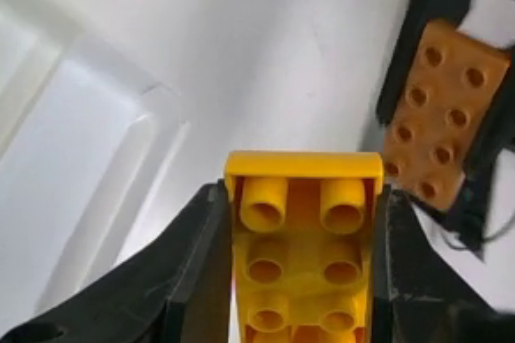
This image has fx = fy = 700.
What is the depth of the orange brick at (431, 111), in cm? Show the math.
Real size ≈ 2.9 cm
Opposite edges: (399, 98), (478, 130)
Size in pixels = √((478 - 399)² + (130 - 98)²) = 85 px
Depth = focal length · real size / size in pixels = 700 · 2.9 / 85 = 23.9 cm
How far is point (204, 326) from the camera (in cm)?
7.7
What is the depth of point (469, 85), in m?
0.230
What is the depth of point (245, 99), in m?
0.525
